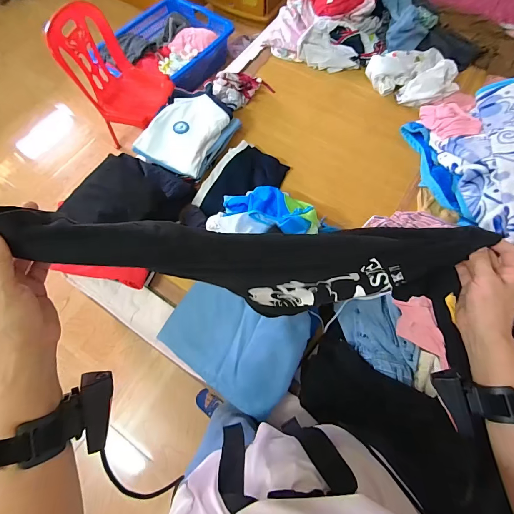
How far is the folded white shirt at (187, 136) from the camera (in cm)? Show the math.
Edges: (204, 93), (163, 167)
True size: about 25.6 cm
Size in the image = sqrt((204 - 163)^2 + (167 - 93)^2) = 85 px
Focal length: about 320 px
Depth = focal length * true size / size in the image = 320 * 25.6 / 85 = 96.4 cm
